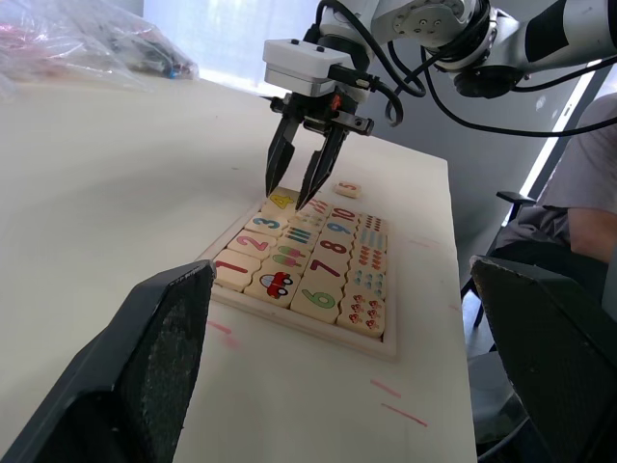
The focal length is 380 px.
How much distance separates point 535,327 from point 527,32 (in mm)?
399

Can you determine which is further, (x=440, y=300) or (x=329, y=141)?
(x=329, y=141)

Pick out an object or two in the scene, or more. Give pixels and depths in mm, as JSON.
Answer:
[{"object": "seated person", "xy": [578, 194], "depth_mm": 875}]

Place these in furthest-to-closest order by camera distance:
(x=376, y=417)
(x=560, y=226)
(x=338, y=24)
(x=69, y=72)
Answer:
(x=560, y=226)
(x=69, y=72)
(x=338, y=24)
(x=376, y=417)

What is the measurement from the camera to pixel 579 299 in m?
0.071

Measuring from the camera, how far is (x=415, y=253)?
0.349 metres

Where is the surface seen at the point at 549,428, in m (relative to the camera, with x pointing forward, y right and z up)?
(0.072, 0.047, -0.038)

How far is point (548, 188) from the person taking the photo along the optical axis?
96.3 cm

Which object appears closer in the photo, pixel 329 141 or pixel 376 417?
pixel 376 417

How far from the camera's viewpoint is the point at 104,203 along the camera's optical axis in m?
0.269

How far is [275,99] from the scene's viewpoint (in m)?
0.341

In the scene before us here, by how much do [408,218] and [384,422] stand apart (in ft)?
0.937

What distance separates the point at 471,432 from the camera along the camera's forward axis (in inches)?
7.10

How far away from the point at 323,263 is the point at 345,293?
1.31 inches

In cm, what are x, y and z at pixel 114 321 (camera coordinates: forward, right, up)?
(6.5, -3.4, -1.6)

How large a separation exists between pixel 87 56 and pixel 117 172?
1.238ft

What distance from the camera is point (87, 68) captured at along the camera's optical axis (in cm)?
56.1

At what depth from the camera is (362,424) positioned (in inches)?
6.56
